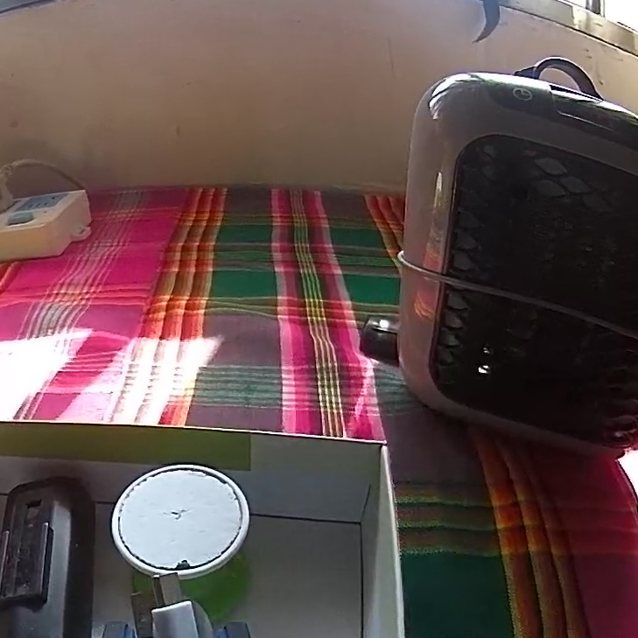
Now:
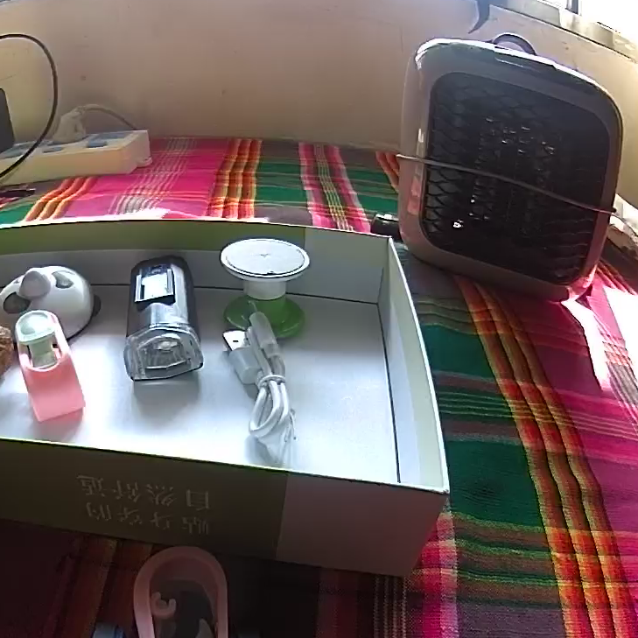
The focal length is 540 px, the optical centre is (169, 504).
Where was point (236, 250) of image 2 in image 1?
[139, 504]
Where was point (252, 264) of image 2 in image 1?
[156, 543]
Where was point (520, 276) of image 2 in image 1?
[563, 438]
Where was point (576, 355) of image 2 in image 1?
[626, 560]
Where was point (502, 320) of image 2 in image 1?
[535, 520]
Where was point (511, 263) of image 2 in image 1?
[553, 422]
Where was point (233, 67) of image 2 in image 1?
[188, 100]
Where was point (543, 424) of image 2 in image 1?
out of view
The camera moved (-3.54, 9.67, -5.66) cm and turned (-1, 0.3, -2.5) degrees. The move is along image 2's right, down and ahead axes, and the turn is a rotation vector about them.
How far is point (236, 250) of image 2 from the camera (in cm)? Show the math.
In image 1: (139, 504)
Lens distortion: too large to triangulate
Depth by eye ≈ 19.4 cm
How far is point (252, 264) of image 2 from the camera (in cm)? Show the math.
In image 1: (156, 543)
Lens distortion: too large to triangulate
Depth by eye ≈ 18.7 cm
